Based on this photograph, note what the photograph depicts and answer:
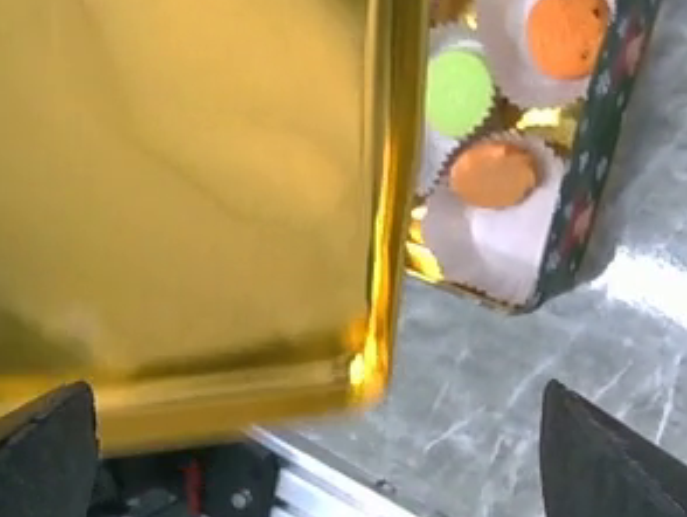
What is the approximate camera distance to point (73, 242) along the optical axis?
224 mm

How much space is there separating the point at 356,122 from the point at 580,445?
10.1 cm

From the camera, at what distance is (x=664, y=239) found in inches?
17.12

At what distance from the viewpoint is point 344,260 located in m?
0.230

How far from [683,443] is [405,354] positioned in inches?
6.28

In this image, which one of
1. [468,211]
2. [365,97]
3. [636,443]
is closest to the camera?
[636,443]

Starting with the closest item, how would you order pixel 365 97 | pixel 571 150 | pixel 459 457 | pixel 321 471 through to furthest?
pixel 365 97 < pixel 571 150 < pixel 459 457 < pixel 321 471

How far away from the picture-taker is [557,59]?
43.7cm

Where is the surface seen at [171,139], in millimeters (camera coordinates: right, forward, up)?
(-38, 206, 26)

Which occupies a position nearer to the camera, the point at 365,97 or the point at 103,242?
the point at 365,97

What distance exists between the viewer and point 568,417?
129mm

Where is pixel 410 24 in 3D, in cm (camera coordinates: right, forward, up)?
(1.3, 18.0, 4.5)

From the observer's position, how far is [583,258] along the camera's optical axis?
458 mm

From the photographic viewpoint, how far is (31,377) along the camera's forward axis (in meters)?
0.253

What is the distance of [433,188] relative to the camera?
480 millimetres

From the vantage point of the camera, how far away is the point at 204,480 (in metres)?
0.625

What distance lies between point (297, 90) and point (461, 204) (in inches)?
11.30

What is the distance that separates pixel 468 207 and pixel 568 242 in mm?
63

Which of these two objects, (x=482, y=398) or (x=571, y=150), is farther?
(x=482, y=398)

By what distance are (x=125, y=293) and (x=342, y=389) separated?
0.067m

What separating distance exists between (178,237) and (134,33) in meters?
0.056

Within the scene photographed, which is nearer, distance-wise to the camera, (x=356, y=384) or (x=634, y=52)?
(x=356, y=384)

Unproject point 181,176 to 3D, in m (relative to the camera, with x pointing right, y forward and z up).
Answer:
(-0.037, 0.213, 0.019)
